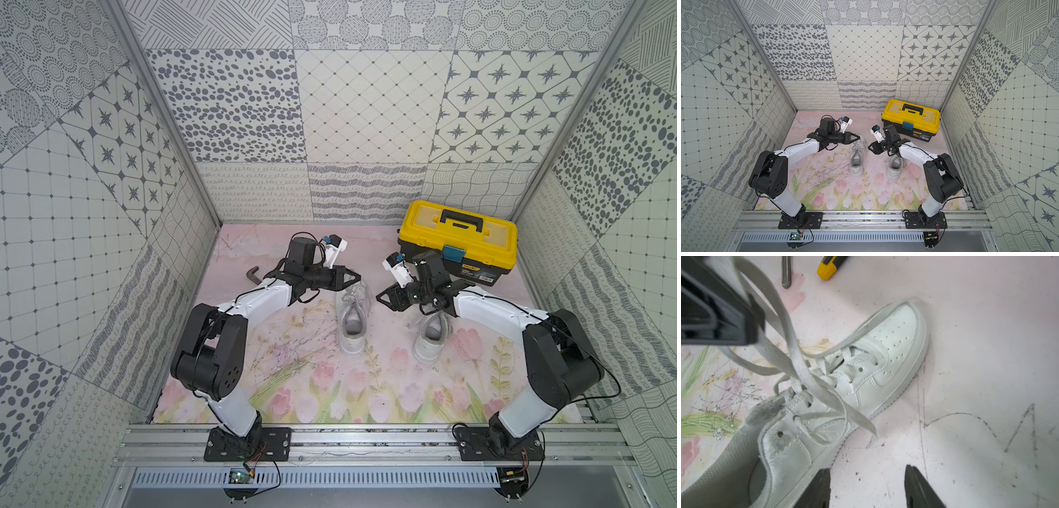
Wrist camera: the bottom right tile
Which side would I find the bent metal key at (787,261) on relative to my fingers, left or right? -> To bring the tool in line with the bent metal key at (787,261), nudge it left.
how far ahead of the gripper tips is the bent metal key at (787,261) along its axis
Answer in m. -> In the pointing direction, the distance still to close between the jaws and the bent metal key at (787,261) is 0.367 metres.
